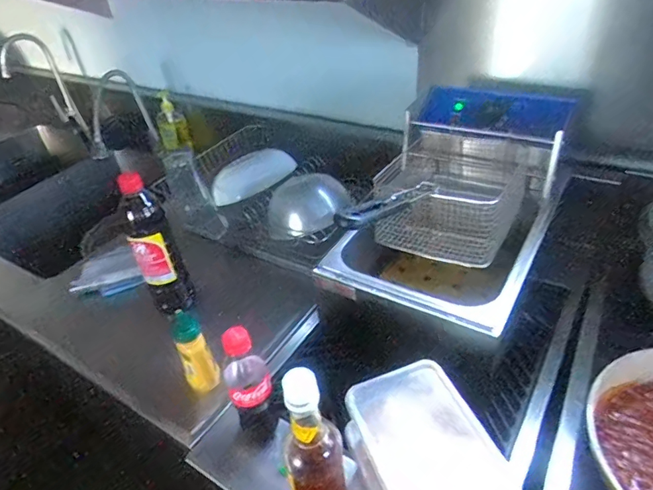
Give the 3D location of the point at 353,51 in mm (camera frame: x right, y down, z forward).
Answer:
(67, -485, 1159)

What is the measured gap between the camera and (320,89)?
135.8 cm

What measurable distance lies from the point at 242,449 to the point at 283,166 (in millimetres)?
600

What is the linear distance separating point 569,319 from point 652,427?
18.0 centimetres

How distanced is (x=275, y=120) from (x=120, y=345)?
691mm

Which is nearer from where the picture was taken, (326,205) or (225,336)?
(225,336)

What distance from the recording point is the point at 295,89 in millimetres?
1433

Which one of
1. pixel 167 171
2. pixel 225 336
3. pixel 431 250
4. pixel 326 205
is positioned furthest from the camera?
pixel 167 171

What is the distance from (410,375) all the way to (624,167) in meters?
0.526

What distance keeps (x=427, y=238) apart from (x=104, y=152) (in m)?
0.947

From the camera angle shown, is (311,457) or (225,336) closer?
(311,457)

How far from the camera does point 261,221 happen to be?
929mm

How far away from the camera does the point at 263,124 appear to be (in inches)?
50.93

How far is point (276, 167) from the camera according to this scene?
3.413 ft

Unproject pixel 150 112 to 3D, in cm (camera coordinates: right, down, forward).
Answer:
(-50.9, -38.1, 133.4)

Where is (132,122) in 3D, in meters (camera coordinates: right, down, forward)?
(-0.576, -0.365, 1.376)

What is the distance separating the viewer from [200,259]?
1028 mm

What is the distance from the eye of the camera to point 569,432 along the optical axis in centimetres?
62.7

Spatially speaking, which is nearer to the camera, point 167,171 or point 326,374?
point 326,374

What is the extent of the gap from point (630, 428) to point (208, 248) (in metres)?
0.799

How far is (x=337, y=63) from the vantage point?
1243 millimetres

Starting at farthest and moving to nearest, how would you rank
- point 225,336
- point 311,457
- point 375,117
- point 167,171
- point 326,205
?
1. point 375,117
2. point 167,171
3. point 326,205
4. point 225,336
5. point 311,457

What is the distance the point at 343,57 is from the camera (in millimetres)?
1211
